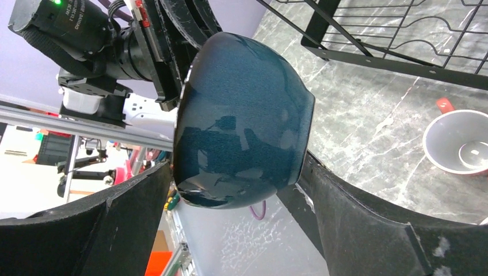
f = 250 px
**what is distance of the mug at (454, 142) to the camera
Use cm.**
30.7 cm.

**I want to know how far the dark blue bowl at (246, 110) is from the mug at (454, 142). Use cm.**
31.6 cm.

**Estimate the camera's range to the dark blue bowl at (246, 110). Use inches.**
5.0 in.

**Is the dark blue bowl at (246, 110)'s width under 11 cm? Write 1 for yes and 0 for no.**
1

